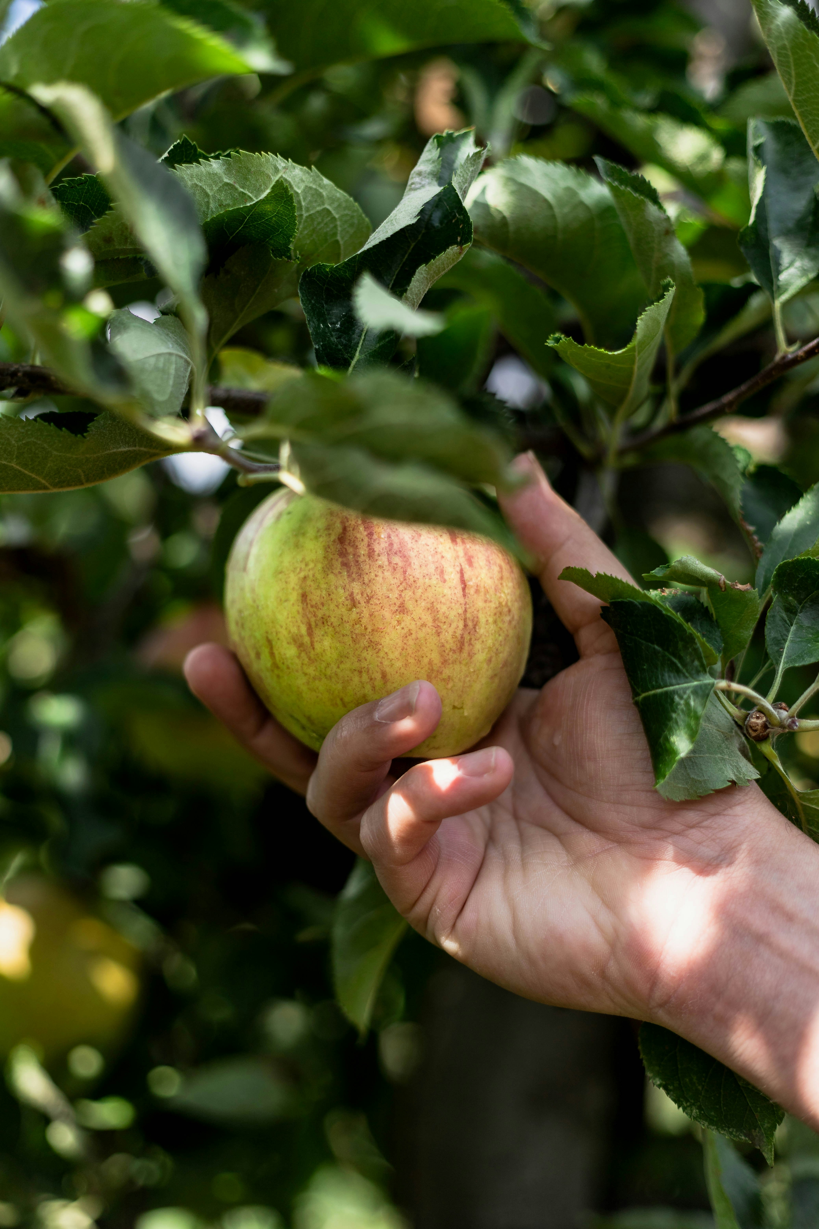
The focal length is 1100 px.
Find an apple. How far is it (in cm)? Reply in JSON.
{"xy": [375, 618], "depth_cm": 30.0}
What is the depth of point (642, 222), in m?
0.334
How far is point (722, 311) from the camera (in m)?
0.394
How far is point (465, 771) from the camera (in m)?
0.294
